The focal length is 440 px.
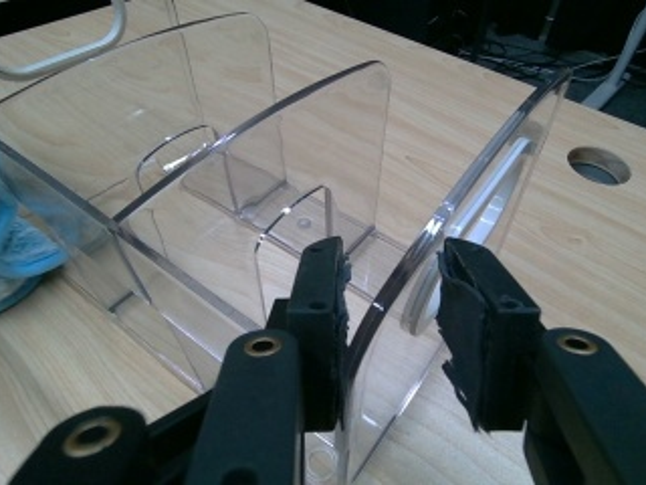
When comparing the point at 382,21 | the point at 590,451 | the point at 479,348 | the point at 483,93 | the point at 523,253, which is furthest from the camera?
the point at 382,21

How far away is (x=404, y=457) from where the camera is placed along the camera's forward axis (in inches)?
7.83

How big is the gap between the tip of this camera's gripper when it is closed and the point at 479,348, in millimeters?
39

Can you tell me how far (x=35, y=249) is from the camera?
249mm

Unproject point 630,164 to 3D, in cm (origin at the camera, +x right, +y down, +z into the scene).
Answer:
(25.5, -6.4, 34.2)

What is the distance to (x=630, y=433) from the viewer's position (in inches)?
1.91

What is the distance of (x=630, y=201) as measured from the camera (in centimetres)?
31.4

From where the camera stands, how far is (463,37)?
5.887ft

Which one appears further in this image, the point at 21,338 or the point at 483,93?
the point at 483,93

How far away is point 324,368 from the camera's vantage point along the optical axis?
76 mm

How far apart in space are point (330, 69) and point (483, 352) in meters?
0.414

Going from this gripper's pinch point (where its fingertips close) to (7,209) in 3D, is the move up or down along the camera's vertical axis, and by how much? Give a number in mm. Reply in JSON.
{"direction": "up", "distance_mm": 23}

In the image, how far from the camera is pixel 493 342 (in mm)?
72

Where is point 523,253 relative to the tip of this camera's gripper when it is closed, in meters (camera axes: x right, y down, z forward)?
(0.115, 0.001, 0.169)

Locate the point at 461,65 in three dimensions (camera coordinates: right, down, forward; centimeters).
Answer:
(14.6, -18.6, 45.0)

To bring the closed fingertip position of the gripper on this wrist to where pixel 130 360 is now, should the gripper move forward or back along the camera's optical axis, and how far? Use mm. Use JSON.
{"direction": "forward", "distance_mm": 121}

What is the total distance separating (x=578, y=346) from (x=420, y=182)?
0.270 metres

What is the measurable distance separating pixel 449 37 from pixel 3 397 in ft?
6.300

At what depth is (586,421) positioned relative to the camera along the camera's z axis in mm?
51

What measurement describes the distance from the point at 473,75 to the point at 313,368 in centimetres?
43.6

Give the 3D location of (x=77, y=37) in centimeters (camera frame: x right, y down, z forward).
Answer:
(-25.5, -21.5, 47.7)

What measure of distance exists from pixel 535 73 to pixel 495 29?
37.0cm

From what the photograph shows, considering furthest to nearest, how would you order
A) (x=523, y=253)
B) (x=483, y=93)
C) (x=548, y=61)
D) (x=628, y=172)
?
(x=548, y=61)
(x=483, y=93)
(x=628, y=172)
(x=523, y=253)

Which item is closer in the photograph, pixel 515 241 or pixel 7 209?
pixel 7 209

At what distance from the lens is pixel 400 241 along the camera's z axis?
0.288 metres

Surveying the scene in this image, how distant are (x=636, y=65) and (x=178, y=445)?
2.325 metres

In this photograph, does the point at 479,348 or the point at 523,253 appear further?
the point at 523,253
